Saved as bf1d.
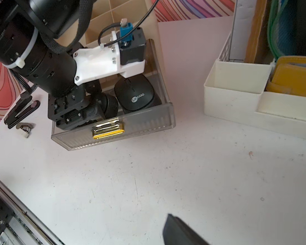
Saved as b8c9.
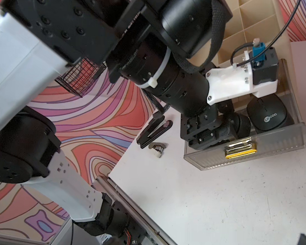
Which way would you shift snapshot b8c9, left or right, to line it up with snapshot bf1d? left
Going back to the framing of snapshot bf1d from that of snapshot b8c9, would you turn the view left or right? right
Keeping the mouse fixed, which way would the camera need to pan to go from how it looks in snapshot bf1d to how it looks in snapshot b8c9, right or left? left
